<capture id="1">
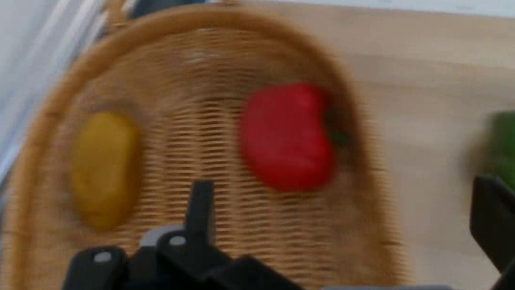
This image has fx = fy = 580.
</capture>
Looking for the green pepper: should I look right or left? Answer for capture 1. Right
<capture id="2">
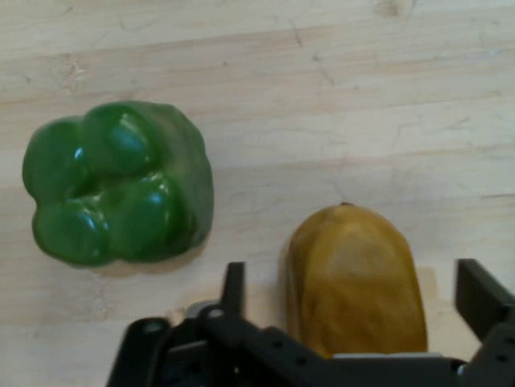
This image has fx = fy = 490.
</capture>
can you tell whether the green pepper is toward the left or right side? Left
